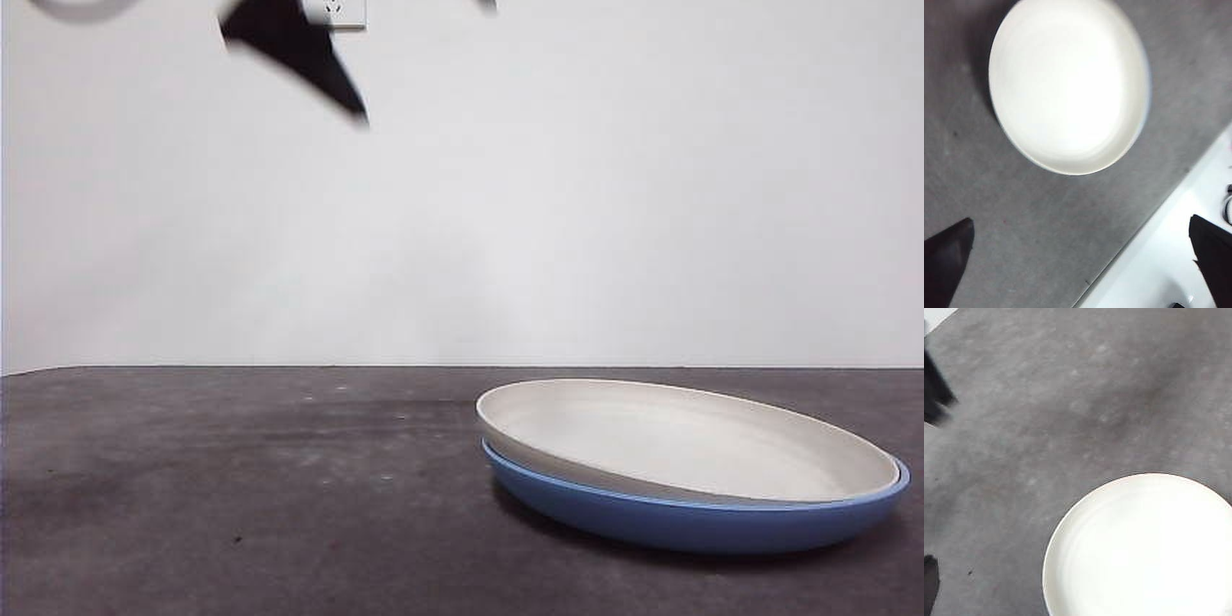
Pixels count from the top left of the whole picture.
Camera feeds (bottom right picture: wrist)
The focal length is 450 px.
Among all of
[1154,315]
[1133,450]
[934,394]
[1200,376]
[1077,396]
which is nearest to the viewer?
[934,394]

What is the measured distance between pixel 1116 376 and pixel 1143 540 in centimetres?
30.7

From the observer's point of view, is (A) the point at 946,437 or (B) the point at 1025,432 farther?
(A) the point at 946,437

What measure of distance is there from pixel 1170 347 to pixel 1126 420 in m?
0.17

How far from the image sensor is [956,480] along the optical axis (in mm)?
629

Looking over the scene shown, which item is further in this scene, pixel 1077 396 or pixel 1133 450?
pixel 1077 396

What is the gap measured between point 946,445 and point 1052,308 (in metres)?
0.38

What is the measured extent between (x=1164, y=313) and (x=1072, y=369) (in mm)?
195

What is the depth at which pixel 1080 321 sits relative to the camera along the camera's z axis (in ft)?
2.76

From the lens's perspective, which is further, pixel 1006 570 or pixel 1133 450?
pixel 1133 450

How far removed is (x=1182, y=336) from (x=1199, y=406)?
6.83 inches

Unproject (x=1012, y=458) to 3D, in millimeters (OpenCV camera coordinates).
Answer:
(-89, -5, 628)

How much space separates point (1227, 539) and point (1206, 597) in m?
0.06

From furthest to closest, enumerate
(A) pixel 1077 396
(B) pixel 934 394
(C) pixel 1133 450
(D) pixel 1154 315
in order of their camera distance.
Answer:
(D) pixel 1154 315
(A) pixel 1077 396
(C) pixel 1133 450
(B) pixel 934 394

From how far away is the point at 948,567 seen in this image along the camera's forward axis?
0.53 metres

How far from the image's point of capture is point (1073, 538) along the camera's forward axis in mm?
492

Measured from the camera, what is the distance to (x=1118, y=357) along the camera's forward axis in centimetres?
72.6

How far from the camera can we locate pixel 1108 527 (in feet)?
1.61

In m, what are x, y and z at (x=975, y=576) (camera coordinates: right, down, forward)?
(-0.112, 0.126, 0.511)

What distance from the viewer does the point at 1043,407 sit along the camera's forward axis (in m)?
0.69

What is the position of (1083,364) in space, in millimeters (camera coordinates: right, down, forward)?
(9, -159, 740)

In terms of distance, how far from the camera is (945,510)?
0.59 m

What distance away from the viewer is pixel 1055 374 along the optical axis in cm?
74.6
